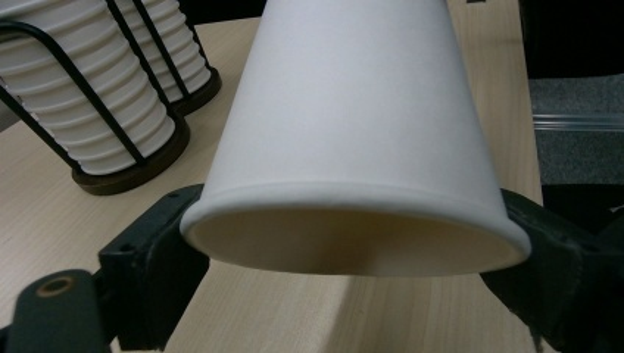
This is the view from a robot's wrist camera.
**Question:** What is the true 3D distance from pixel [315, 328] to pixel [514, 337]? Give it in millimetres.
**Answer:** 83

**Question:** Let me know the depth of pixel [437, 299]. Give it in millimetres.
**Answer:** 147

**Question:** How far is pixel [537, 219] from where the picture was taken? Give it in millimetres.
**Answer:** 70

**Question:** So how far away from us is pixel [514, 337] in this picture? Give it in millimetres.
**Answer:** 129

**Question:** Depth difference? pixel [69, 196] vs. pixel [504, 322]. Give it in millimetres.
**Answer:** 141

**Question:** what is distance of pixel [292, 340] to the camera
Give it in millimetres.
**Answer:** 148

